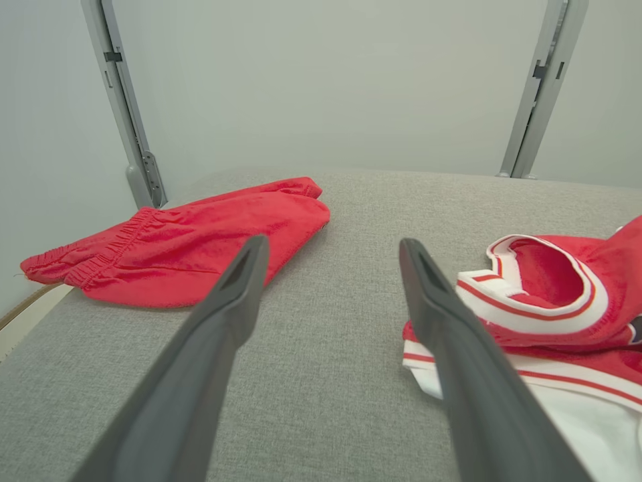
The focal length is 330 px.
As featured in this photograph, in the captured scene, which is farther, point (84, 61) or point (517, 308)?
point (84, 61)

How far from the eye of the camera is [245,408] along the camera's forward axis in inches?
8.01

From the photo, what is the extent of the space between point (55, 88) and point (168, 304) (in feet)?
1.97

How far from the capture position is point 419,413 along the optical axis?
199mm

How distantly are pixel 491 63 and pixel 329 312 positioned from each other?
0.72 metres

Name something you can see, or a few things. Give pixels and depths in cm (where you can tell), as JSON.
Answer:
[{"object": "red-and-white jersey", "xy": [564, 301]}, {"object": "grey cushion", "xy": [330, 395], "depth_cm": 20.8}]

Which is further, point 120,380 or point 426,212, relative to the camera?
point 426,212

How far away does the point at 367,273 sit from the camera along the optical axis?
29.0cm

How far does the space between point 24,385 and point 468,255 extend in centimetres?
36.5

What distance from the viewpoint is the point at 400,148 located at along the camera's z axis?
0.82 metres

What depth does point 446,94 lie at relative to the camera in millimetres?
739

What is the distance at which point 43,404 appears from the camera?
0.21 meters

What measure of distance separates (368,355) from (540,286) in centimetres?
15.4

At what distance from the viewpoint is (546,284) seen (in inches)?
10.13

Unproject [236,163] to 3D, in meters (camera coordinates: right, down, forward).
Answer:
(-0.236, -0.215, 0.907)

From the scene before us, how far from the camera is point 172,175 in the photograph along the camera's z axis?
96.0cm

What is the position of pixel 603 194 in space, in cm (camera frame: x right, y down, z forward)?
(38.5, -6.3, 42.9)

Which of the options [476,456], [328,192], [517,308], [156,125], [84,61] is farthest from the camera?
[156,125]
